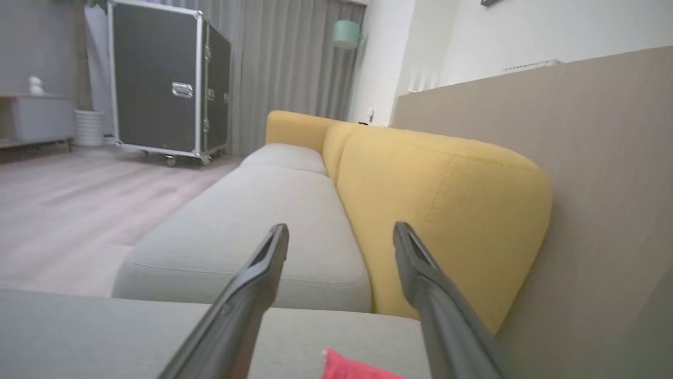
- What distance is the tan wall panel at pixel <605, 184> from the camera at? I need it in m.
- 0.461 metres
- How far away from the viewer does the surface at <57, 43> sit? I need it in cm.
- 225.5 centimetres
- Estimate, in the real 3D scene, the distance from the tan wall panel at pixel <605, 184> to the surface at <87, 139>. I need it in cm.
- 368.1 centimetres
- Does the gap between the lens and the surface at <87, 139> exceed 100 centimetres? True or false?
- true
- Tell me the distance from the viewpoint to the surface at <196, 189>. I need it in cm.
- 193.0 centimetres
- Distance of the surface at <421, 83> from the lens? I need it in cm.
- 157.5 centimetres
